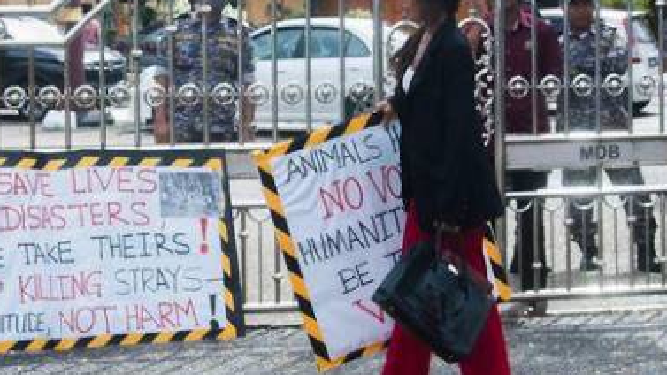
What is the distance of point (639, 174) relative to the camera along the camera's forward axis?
368 inches

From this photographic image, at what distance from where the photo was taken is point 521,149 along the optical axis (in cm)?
849

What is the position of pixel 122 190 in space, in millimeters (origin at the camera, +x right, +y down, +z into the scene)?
(-935, 12, 7745)

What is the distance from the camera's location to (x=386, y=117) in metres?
7.26

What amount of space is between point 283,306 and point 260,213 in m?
0.47

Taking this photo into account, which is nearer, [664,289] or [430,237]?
[430,237]

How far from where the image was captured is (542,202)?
28.5 ft

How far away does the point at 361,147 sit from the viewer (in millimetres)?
7322

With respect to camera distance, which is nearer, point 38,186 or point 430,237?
point 430,237

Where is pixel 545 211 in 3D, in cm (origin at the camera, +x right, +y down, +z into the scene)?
(110, 12, 919)

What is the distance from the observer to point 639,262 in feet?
29.8

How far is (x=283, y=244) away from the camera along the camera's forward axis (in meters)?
7.26

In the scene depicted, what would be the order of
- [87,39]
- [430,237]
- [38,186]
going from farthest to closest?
[87,39], [38,186], [430,237]

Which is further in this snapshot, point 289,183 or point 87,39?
point 87,39

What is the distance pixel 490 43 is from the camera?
27.2 ft

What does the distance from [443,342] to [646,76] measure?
9.74 ft

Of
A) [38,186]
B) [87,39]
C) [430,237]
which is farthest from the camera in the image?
[87,39]

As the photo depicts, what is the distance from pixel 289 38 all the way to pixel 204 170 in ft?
5.31

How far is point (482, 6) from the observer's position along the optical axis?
849 cm

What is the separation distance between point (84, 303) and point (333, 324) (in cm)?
122

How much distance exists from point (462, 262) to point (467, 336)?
0.95 feet

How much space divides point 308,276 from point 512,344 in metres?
1.26

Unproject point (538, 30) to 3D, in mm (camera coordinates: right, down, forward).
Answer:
(1021, -781, 8788)
